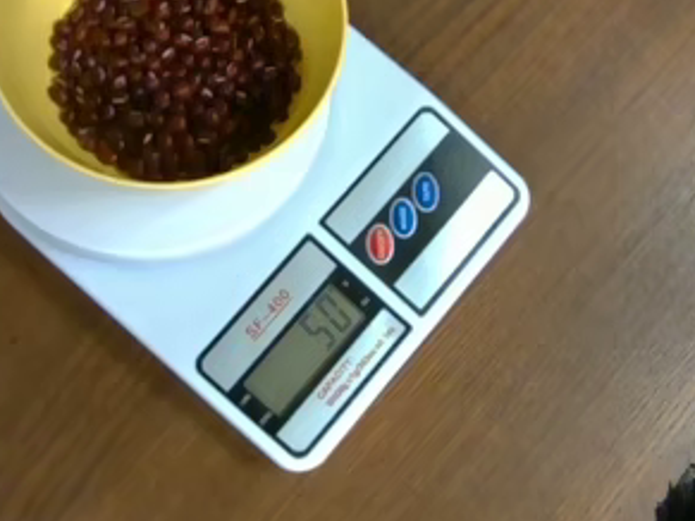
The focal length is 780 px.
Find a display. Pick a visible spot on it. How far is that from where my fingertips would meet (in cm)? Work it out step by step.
Where the fingertips would meet: at (301, 515), depth: about 9.5 cm
Display: at (333, 319), depth: about 30.5 cm
Ahead = object depth - fingertip depth = 30.5 - 9.5 = 21.0 cm
Right of the fingertips: about 1.0 cm
Down from the fingertips: about -0.3 cm
Straight-line distance = sqrt(ahead^2 + right^2 + down^2) = sqrt(21.0^2 + 1.0^2 + (-0.3)^2) = 21.0 cm
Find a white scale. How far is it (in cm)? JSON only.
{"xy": [285, 276], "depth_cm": 30.4}
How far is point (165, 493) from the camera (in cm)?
30.5
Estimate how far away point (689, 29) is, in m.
0.363
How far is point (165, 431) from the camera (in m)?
0.310
